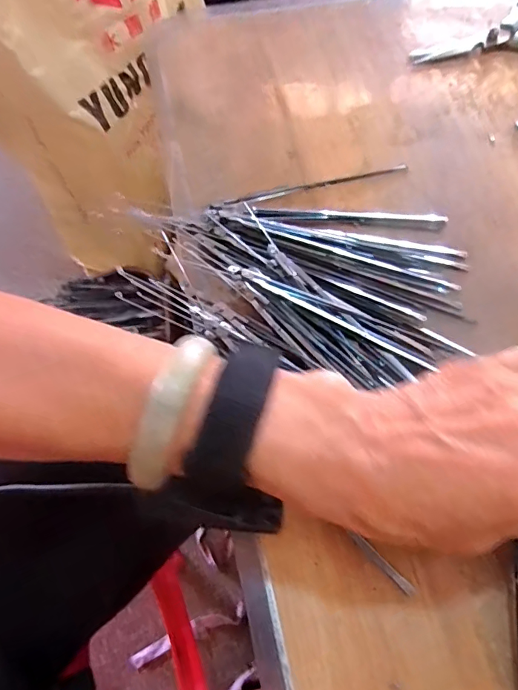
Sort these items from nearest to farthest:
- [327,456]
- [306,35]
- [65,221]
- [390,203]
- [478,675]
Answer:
[327,456] → [478,675] → [390,203] → [306,35] → [65,221]

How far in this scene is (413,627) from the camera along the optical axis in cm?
23.8

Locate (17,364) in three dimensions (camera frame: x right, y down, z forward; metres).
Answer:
(-0.090, 0.009, 0.186)

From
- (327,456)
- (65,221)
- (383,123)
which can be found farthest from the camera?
(65,221)

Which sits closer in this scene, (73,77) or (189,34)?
(189,34)

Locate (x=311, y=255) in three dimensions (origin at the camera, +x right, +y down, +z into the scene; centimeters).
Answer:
(4.0, -6.3, 34.8)

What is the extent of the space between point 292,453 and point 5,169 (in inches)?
62.48

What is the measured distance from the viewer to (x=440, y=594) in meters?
0.24

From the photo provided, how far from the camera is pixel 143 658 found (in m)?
0.75

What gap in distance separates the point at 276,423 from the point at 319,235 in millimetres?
213

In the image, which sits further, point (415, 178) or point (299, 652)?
point (415, 178)

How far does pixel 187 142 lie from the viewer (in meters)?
0.43

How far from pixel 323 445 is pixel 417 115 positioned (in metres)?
0.36

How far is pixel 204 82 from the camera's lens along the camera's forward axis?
1.521 ft

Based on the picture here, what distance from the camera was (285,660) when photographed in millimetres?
235

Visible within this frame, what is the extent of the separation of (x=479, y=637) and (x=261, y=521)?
143 millimetres

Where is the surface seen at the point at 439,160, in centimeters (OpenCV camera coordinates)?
(15.3, -15.4, 40.1)

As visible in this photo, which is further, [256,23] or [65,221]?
[65,221]

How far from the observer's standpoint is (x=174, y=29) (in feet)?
1.64

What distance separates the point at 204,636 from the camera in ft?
2.47

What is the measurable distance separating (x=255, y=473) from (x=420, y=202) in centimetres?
28.9

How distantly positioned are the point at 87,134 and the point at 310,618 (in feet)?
2.40

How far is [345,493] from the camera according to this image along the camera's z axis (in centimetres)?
17.6
